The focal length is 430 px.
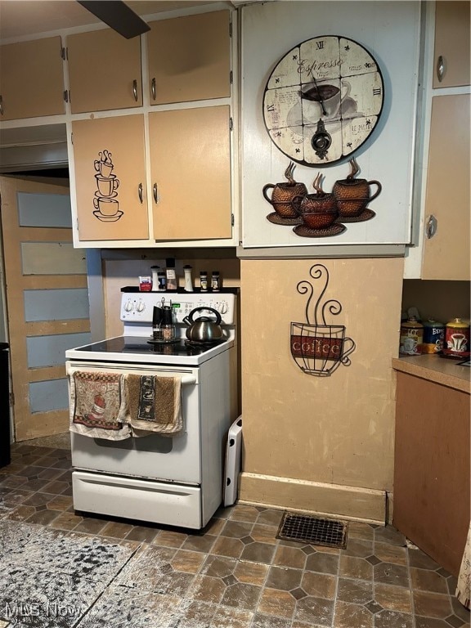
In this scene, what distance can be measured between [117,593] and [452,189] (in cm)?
221

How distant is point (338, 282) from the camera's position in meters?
2.14

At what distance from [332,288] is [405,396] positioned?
624 millimetres

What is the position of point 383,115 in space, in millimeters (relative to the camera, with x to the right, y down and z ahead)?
(675, -906, 1965)

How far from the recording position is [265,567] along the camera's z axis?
187 centimetres

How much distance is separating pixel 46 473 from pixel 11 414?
663mm

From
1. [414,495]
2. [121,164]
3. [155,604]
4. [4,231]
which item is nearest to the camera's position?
[155,604]

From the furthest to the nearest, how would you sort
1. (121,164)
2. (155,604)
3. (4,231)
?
(4,231) → (121,164) → (155,604)

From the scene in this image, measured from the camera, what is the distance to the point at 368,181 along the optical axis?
6.64 ft

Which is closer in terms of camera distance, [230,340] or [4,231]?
[230,340]

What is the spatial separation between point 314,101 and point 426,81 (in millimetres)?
494

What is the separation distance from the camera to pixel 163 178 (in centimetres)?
235

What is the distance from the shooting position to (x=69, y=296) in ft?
11.0

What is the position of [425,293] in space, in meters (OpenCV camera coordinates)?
(1.04, -0.11, 2.36)

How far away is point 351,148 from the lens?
6.63 feet

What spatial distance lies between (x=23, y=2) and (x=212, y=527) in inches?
109

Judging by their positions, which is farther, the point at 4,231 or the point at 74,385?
the point at 4,231

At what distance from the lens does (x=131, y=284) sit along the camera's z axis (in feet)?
9.58

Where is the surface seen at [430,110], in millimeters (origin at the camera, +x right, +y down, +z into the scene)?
(872, -908, 1921)

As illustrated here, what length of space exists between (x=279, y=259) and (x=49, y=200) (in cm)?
200

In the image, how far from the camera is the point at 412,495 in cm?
202

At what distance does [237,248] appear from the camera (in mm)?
2283
